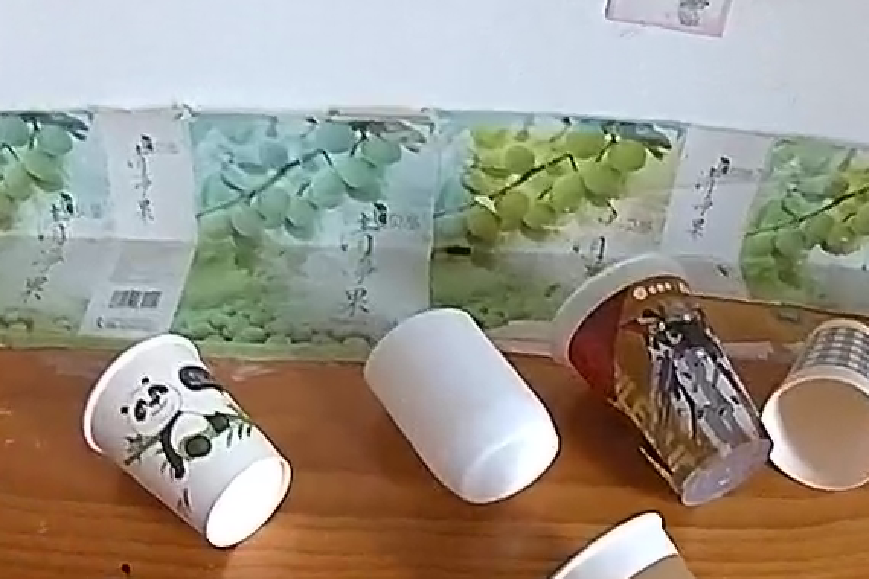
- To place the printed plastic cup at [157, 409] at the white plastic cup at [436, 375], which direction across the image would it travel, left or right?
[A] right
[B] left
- [A]
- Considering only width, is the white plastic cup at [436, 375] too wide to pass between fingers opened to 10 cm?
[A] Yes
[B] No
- [B]
